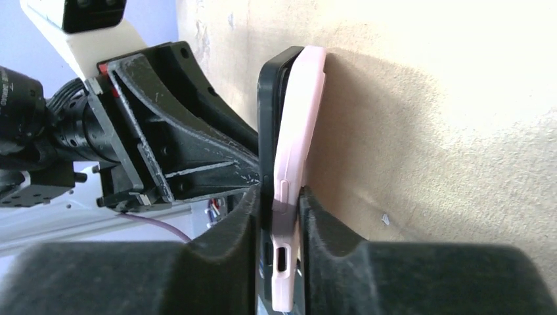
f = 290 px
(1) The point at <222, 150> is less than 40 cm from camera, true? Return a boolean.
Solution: true
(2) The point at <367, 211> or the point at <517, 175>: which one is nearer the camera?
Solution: the point at <517, 175>
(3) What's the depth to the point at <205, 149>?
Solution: about 18.4 cm
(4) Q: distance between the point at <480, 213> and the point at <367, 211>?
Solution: about 6.0 cm
